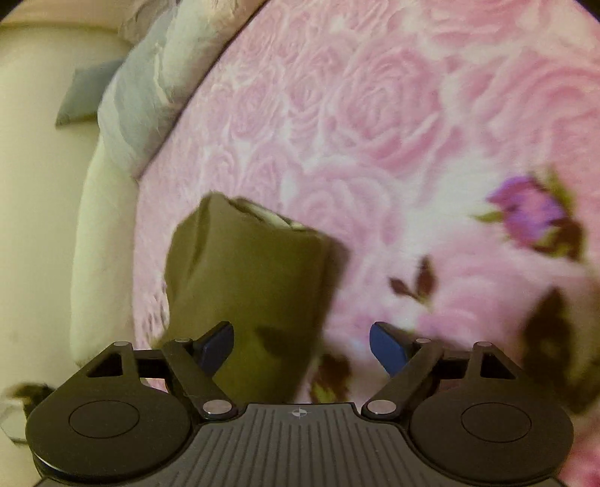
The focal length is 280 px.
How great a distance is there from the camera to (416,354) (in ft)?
0.274

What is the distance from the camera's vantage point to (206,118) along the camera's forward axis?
41.2 cm

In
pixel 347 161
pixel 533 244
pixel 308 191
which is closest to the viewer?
pixel 533 244

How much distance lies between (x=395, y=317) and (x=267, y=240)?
0.086m

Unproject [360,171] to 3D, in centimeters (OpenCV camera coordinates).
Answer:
(3.7, -5.4, 16.4)

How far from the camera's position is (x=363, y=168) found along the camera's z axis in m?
0.162

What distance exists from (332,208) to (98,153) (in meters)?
1.284

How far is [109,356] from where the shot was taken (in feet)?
0.235

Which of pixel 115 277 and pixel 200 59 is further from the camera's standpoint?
pixel 115 277

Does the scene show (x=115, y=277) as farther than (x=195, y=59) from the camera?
Yes

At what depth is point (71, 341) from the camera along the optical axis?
0.923m

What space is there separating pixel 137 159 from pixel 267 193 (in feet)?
2.779

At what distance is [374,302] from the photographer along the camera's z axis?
15.0cm

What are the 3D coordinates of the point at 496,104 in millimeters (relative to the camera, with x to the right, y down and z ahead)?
(94, -74, 94)

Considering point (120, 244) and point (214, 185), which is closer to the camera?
point (214, 185)

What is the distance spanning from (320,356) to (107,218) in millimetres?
1127

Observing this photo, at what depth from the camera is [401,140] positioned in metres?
0.140

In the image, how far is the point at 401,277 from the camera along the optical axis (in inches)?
5.41

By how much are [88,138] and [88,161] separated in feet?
0.443

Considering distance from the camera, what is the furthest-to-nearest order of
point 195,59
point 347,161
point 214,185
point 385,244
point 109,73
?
1. point 109,73
2. point 195,59
3. point 214,185
4. point 347,161
5. point 385,244

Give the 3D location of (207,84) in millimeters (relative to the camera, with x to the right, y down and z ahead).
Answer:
(-176, -335, 441)

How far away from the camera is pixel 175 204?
1.632ft

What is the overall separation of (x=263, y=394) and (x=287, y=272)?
93 millimetres
